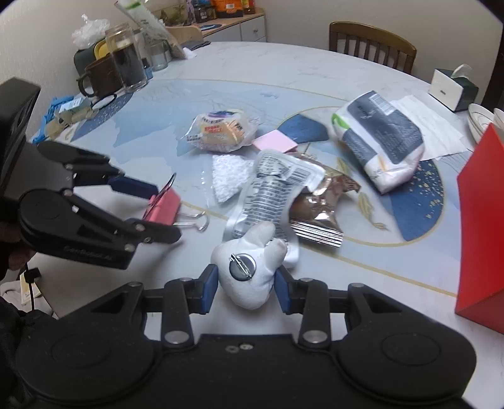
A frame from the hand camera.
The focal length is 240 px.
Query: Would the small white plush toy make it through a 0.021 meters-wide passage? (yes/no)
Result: no
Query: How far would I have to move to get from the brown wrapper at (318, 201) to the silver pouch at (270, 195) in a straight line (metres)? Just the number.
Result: 0.041
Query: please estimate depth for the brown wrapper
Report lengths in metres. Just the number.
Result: 0.190
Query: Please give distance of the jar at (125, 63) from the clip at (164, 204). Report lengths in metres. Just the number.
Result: 0.431
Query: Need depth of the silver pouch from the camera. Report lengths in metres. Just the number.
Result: 0.195
